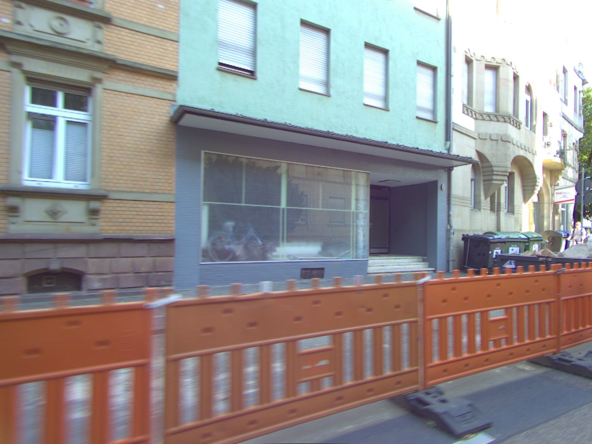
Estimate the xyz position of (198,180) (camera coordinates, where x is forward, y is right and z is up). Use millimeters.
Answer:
(8529, -2246, 928)

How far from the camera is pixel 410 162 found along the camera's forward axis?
38.5ft

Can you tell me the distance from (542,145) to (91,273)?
73.3 feet

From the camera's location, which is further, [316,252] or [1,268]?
[316,252]

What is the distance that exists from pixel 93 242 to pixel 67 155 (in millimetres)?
1807

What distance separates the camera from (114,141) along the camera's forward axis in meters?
7.69

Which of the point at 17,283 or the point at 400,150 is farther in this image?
the point at 400,150

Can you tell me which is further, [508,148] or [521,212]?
[521,212]

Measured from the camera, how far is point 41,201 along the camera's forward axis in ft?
23.3

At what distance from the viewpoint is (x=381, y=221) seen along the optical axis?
14362mm

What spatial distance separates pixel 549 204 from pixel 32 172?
25.3 metres

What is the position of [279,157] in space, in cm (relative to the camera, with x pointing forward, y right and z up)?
(953, -41, 163)

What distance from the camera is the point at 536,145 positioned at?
17101mm

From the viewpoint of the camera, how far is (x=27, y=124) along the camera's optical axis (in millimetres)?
7463

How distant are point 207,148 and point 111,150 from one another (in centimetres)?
200

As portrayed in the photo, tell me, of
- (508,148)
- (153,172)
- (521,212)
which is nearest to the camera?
(153,172)

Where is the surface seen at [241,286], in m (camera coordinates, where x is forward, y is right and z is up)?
(8.78, -1.29, -1.49)

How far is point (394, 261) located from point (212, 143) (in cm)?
685

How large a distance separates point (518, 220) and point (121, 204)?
17.3 meters

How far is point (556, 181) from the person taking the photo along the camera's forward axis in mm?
21845

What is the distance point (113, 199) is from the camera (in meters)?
7.67

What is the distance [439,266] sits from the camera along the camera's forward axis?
1247 cm

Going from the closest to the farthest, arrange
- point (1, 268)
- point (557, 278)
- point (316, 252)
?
point (557, 278) < point (1, 268) < point (316, 252)
